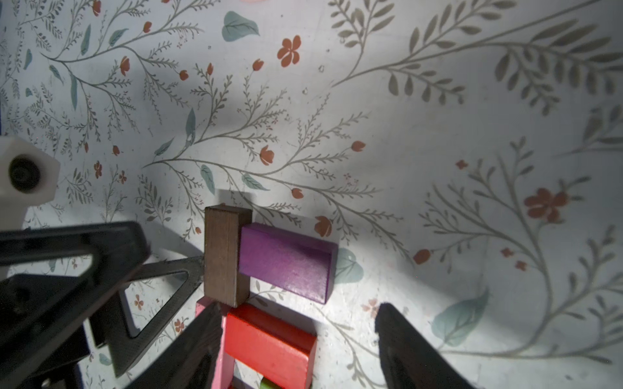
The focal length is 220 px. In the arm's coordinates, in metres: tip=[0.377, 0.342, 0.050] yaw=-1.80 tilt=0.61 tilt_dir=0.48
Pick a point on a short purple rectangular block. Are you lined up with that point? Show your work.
Short purple rectangular block: pixel (286, 263)
Where the gripper would land if lowered straight down: (322, 291)
Gap right in the image ≈ -0.021 m
Gap up in the image ≈ 0.011 m
Image right, in the arm's axes = (cos(yaw), sin(yaw)) = (cos(-1.80), sin(-1.80)) = (-0.227, -0.974)
Image up, in the arm's axes = (-sin(yaw), cos(yaw)) = (0.974, -0.227)
Move = gap right · image right + gap up · image up = -0.021 · (-0.227, -0.974) + 0.011 · (0.974, -0.227) = (0.015, 0.018) m
New position = tip + move = (0.377, 0.342) + (0.015, 0.018) = (0.392, 0.360) m
Distance to move = √(0.015² + 0.018²) = 0.023 m
Lined up (within 0.02 m)? 0.023 ≥ 0.02, so no
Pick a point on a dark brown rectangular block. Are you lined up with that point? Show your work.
Dark brown rectangular block: pixel (224, 256)
Where the gripper would land if lowered straight down: (322, 291)
Gap right in the image ≈ -0.069 m
Gap up in the image ≈ 0.009 m
Image right, in the arm's axes = (cos(yaw), sin(yaw)) = (cos(-1.80), sin(-1.80)) = (-0.227, -0.974)
Image up, in the arm's axes = (-sin(yaw), cos(yaw)) = (0.974, -0.227)
Move = gap right · image right + gap up · image up = -0.069 · (-0.227, -0.974) + 0.009 · (0.974, -0.227) = (0.024, 0.065) m
New position = tip + move = (0.377, 0.342) + (0.024, 0.065) = (0.401, 0.407) m
Distance to move = √(0.024² + 0.065²) = 0.069 m
Lined up (within 0.02 m)? 0.069 ≥ 0.02, so no
